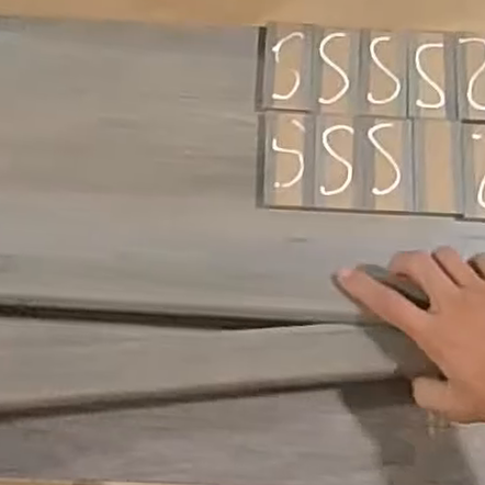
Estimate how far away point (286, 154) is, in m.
0.615
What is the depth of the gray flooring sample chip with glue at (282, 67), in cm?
64.1
